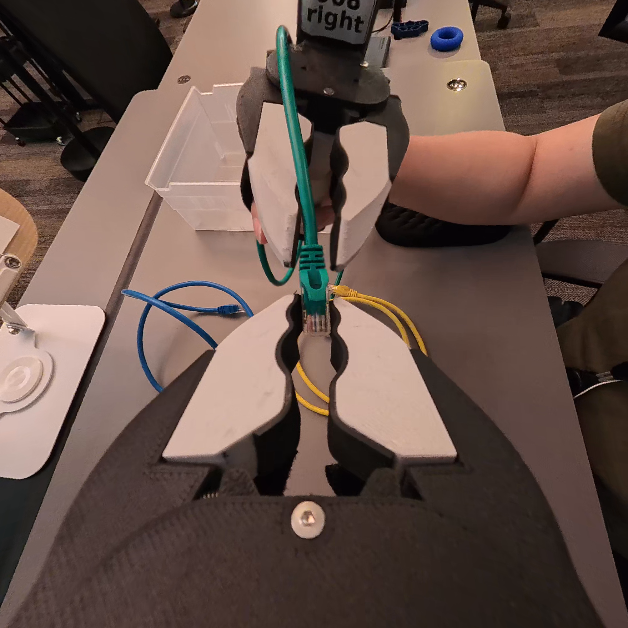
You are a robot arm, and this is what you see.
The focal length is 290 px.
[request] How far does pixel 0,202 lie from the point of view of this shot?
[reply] Roughly 30.8 cm.
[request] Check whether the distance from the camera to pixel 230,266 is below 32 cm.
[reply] No.
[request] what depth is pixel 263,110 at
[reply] Roughly 14.9 cm.
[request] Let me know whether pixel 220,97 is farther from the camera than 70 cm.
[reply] No.
